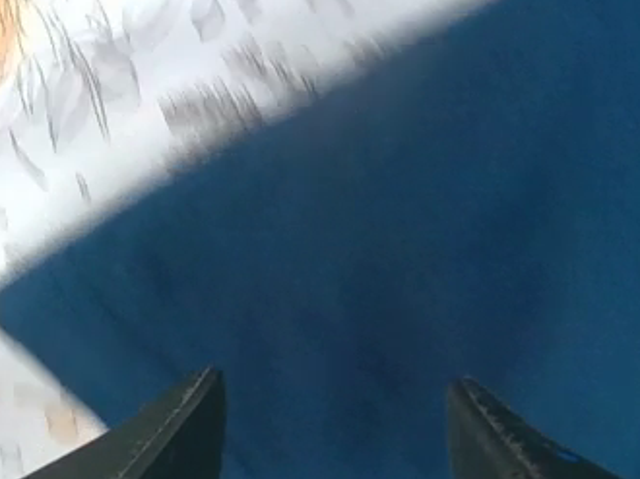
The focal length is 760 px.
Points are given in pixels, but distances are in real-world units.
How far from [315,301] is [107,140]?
0.182 feet

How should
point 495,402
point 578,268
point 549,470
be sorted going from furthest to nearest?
point 578,268, point 495,402, point 549,470

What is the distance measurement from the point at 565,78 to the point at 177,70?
0.243 feet

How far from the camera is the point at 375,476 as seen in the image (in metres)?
0.18

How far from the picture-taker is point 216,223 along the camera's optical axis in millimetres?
162

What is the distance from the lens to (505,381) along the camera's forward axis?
16.3cm

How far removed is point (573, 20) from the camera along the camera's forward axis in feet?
0.44

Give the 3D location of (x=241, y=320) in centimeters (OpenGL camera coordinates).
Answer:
(-1.7, -1.8, -16.9)

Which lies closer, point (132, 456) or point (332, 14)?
point (132, 456)

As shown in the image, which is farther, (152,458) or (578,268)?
(578,268)

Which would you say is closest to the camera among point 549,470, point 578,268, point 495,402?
point 549,470

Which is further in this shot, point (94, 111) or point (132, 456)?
point (94, 111)

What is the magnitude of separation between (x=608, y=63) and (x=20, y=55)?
0.376 ft

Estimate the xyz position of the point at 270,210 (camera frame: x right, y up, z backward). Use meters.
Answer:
(-0.010, 0.006, -0.160)

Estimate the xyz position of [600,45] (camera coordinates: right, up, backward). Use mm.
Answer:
(49, 34, -134)

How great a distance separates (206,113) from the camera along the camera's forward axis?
0.15 meters

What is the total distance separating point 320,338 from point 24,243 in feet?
0.24

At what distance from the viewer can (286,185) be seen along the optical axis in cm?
15.7

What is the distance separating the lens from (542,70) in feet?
0.45

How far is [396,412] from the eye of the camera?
17.1 centimetres

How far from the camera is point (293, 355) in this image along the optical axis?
0.558 feet

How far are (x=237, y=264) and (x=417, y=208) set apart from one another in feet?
0.13

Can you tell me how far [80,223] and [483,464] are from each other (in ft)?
0.35
